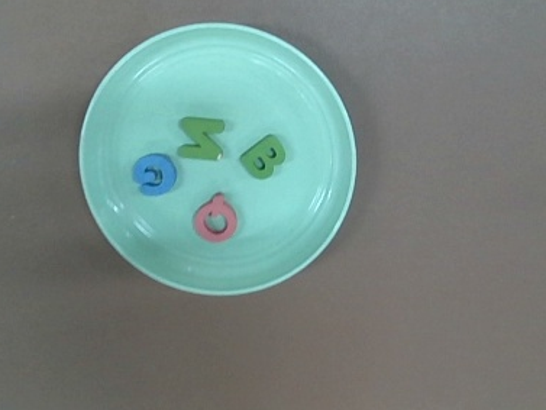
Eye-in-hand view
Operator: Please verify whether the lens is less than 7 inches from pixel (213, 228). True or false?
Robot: false
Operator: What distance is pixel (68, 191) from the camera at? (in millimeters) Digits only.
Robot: 435
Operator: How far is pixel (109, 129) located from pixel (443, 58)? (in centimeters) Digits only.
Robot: 24.8
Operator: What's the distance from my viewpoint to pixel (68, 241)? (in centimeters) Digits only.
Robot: 44.6
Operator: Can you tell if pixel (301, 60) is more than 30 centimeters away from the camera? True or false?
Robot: true
